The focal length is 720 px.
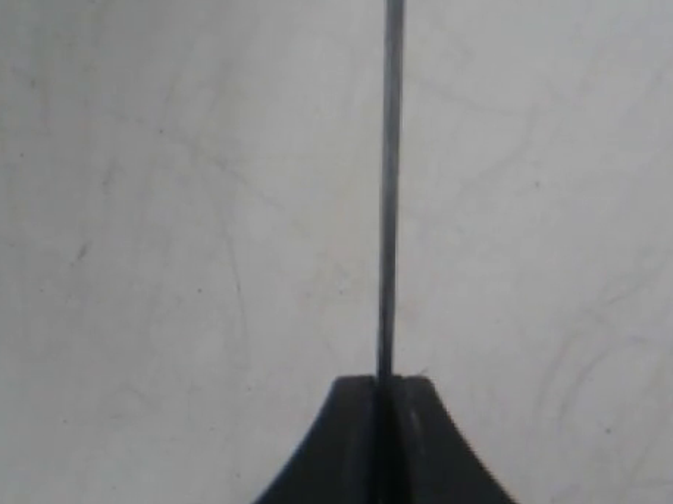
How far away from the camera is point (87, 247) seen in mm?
172

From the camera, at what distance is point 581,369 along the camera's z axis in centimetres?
15.8

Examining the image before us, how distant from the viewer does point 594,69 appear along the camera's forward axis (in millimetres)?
136

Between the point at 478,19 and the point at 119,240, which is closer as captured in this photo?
the point at 478,19

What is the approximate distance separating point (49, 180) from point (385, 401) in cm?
10.2

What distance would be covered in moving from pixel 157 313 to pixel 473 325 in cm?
7.4

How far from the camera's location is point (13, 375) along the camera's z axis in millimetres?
189

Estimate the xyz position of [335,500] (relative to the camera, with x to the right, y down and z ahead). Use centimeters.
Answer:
(0.0, 2.7, 8.0)

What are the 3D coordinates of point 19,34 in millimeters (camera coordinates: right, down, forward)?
(-66, -46, 157)

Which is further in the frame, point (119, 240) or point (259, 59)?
point (119, 240)

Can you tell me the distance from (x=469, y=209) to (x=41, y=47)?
0.096 metres

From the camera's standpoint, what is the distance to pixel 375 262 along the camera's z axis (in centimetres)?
15.9

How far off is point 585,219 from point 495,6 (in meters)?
0.046

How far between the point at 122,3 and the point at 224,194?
0.143ft

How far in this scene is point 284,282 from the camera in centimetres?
16.5

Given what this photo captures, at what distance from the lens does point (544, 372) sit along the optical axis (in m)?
0.160

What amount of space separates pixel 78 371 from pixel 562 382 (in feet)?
0.382

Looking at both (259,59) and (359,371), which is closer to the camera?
(259,59)

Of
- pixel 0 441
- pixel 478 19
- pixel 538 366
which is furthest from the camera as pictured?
pixel 0 441

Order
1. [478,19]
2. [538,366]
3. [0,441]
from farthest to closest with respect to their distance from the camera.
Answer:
[0,441], [538,366], [478,19]

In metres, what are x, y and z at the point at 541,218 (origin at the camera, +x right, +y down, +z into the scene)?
(0.043, -0.007, 0.148)

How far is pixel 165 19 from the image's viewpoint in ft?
0.490

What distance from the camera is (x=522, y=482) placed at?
0.171 m
